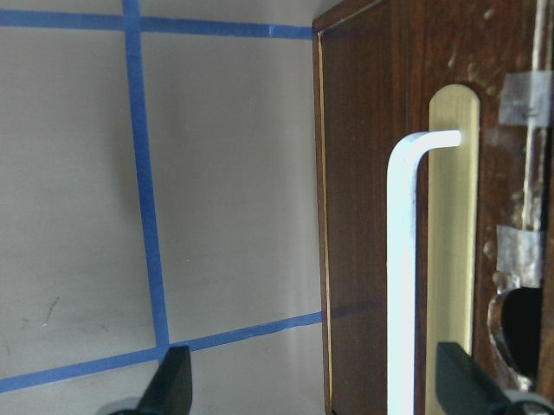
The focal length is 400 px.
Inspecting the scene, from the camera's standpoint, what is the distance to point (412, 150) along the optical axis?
0.570 ft

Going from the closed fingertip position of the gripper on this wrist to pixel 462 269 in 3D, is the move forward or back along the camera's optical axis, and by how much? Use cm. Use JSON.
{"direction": "forward", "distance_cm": 2.5}

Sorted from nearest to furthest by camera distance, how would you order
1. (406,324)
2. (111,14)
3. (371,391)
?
(406,324) < (111,14) < (371,391)

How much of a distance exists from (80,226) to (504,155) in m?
0.255

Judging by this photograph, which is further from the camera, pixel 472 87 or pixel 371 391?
pixel 371 391

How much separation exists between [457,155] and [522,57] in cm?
4.6

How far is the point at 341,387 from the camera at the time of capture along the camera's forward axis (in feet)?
1.101

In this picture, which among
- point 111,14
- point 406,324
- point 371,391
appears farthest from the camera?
point 371,391

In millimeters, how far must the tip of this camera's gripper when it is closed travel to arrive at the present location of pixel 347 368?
180

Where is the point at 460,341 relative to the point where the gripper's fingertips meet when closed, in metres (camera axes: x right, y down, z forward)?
(0.074, 0.006, 0.032)

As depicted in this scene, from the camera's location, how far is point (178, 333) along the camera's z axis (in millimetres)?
311

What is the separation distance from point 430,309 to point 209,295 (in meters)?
0.171

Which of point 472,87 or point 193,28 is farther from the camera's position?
point 193,28

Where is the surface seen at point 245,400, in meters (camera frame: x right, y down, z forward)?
(-0.029, 0.163, 0.341)

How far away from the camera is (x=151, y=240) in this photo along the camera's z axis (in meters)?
0.293

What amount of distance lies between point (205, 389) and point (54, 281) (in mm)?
145

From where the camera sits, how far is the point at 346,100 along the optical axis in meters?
0.276

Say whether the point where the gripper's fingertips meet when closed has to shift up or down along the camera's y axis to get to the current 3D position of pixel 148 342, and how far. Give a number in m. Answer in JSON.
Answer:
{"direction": "down", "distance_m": 0.044}

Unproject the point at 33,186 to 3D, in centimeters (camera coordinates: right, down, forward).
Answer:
(-16.0, -1.5, 26.1)

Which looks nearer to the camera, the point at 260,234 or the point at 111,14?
the point at 111,14

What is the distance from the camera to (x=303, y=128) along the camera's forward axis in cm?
32.4

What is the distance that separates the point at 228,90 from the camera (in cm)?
29.7

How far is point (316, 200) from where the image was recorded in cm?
33.7

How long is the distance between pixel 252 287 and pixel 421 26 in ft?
0.727

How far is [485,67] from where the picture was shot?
0.167m

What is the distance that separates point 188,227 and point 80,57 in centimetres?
13.4

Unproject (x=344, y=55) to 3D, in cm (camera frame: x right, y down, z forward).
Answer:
(4.4, -10.4, 27.3)
